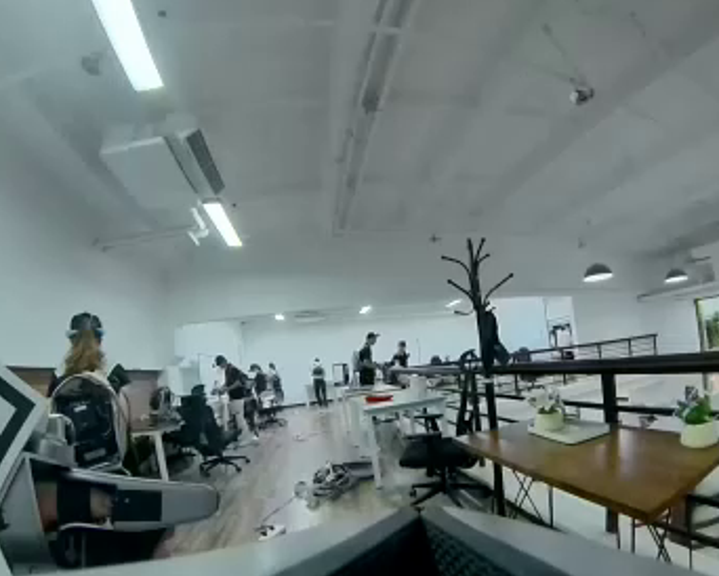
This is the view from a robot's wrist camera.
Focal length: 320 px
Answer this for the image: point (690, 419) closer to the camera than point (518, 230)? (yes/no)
yes
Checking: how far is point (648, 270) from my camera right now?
15.3 ft
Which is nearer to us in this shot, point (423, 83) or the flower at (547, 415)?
the flower at (547, 415)
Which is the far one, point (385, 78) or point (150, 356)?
point (150, 356)
